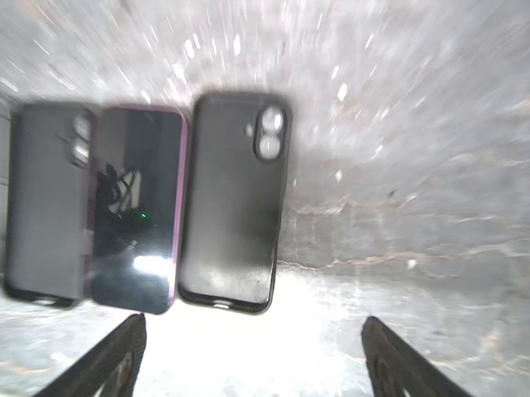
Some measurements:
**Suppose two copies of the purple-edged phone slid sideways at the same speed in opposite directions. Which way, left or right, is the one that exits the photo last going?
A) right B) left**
A

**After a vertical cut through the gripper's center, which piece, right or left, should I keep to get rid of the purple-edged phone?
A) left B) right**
B

